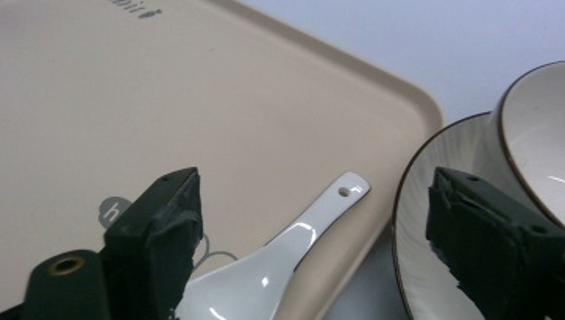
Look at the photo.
Between the spot at pixel (x=536, y=44) and the spot at pixel (x=495, y=273), what's closest to the camera?
spot at pixel (x=495, y=273)
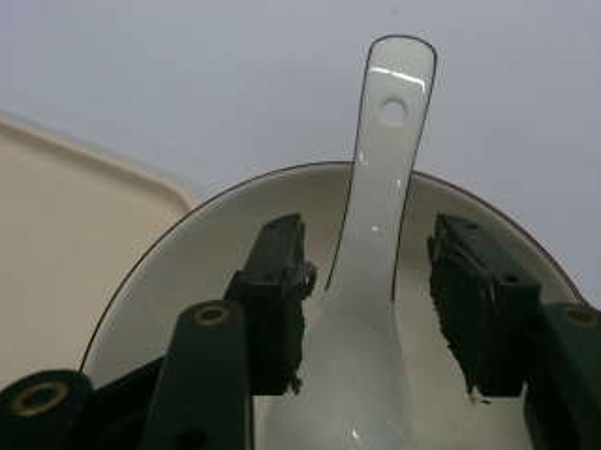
Between the spot at pixel (x=47, y=72) and the white bowl near (x=220, y=233), what's closest to the camera?
white bowl near (x=220, y=233)
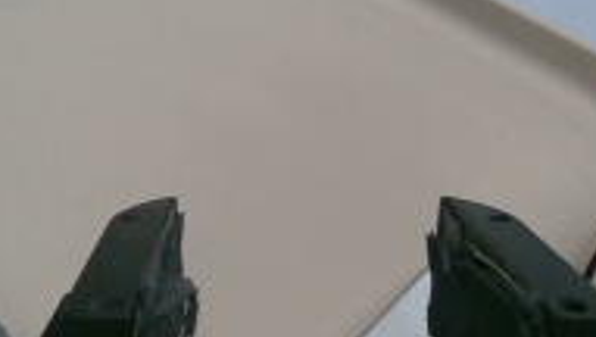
Between the spot at pixel (x=372, y=4) and the spot at pixel (x=235, y=176), what's closest to the camera?
spot at pixel (x=235, y=176)
